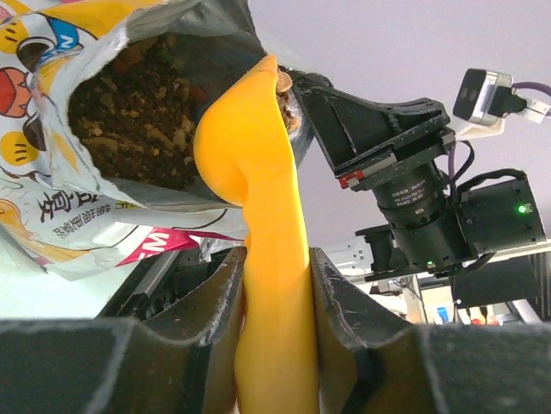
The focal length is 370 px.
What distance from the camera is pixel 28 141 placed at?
233 millimetres

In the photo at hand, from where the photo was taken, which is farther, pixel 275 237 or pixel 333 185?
pixel 333 185

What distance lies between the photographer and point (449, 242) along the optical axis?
1.072 feet

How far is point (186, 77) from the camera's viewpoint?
1.262 ft

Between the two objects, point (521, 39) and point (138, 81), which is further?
point (521, 39)

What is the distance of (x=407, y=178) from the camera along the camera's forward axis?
305 mm

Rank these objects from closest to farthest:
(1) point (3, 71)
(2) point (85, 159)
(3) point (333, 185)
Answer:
(2) point (85, 159)
(1) point (3, 71)
(3) point (333, 185)

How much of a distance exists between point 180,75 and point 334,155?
18.6cm

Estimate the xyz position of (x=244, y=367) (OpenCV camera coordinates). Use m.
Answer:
(-0.009, 0.046, 0.106)

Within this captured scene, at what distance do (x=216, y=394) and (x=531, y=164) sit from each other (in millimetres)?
846

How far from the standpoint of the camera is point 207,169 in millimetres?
163

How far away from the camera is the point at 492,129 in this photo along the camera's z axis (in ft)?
0.971

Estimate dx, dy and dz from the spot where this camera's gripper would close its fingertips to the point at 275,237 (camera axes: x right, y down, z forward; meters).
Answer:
(-0.003, -0.009, -0.020)

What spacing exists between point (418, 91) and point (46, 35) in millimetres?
642

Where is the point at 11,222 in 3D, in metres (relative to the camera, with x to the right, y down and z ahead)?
(-0.188, 0.011, 0.268)

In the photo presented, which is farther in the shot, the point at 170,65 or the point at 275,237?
the point at 170,65

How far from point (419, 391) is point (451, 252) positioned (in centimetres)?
32.6

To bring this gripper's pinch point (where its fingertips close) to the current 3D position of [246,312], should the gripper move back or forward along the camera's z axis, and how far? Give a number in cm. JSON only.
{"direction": "back", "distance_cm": 3.5}

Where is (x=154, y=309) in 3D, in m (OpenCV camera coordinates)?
(-0.166, 0.140, 0.513)

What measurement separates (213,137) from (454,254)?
263 mm

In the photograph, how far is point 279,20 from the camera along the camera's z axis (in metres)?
0.685

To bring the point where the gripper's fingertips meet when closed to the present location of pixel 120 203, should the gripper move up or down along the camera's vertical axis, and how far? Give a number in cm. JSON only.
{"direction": "up", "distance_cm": 2.2}

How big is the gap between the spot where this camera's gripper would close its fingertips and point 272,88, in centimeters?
7.5

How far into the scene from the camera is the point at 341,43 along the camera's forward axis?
685 mm

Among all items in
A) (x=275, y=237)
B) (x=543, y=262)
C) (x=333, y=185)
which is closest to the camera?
(x=275, y=237)

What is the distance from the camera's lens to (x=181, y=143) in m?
0.358

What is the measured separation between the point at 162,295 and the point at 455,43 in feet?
2.132
